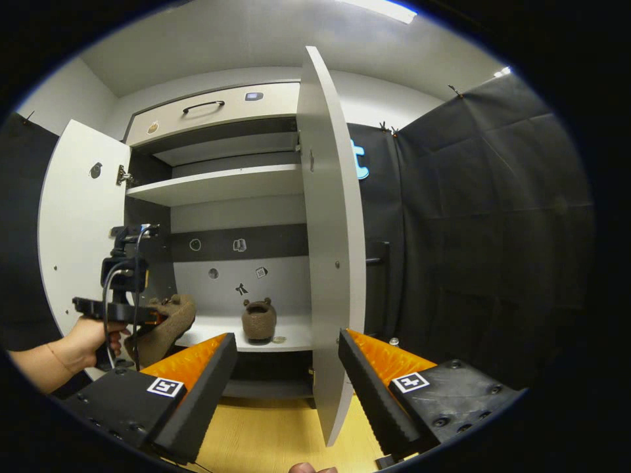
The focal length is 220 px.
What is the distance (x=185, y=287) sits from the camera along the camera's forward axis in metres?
0.648

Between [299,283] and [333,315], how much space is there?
0.483m

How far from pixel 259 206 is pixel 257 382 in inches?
25.58

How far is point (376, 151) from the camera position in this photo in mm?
1185

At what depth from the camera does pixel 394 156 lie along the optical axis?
3.995 ft

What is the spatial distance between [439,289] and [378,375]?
3.561 ft

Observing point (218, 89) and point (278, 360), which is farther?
point (278, 360)

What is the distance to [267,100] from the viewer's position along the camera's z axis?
1.351 ft

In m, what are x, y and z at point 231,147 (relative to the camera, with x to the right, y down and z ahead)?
(-0.249, -0.318, 0.565)

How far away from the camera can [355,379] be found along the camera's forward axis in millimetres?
91

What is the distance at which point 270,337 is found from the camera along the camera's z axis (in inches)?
18.80

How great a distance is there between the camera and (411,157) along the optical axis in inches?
43.34

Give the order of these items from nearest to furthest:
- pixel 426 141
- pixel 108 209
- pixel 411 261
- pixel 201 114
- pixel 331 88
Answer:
pixel 331 88 < pixel 108 209 < pixel 201 114 < pixel 426 141 < pixel 411 261

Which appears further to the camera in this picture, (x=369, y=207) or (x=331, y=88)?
(x=369, y=207)

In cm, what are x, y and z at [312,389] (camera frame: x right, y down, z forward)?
(1.3, 47.2, 43.6)

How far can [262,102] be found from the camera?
1.343ft

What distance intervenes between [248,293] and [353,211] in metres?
0.623
